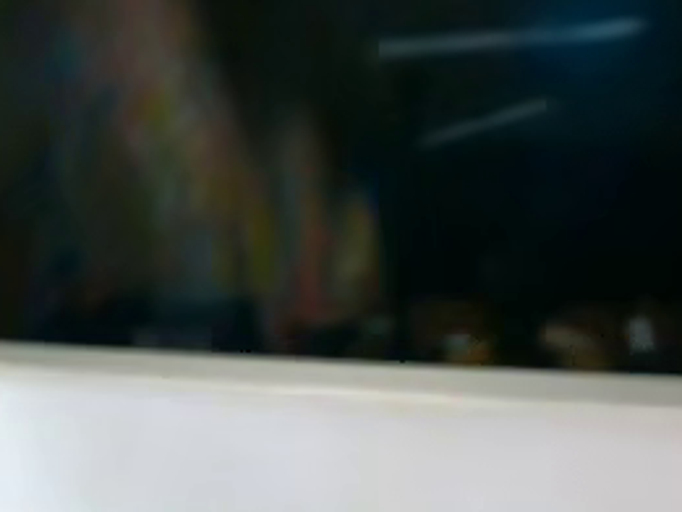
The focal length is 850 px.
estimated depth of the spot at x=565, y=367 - 64.0 cm.
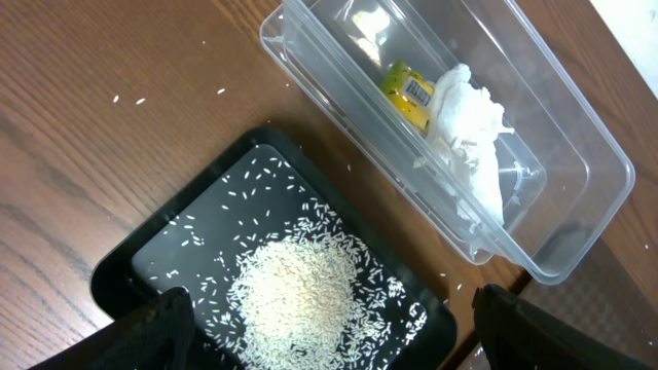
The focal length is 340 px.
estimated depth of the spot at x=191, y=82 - 29.2 cm.
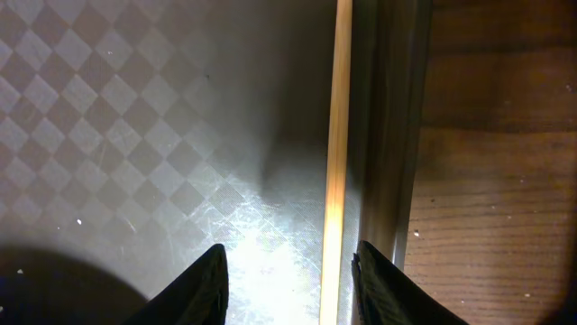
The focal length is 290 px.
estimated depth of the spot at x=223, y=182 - 12.6 cm.
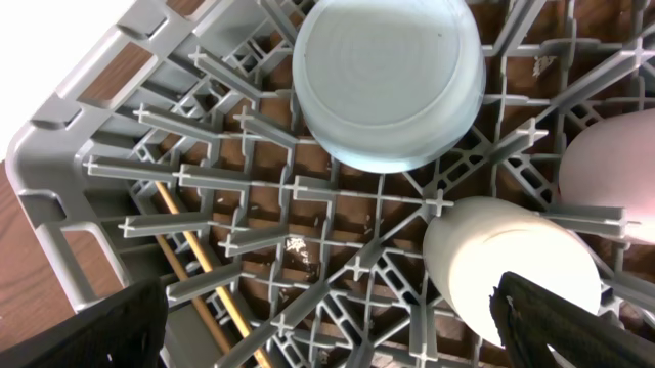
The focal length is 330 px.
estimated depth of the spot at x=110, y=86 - 34.2 cm.
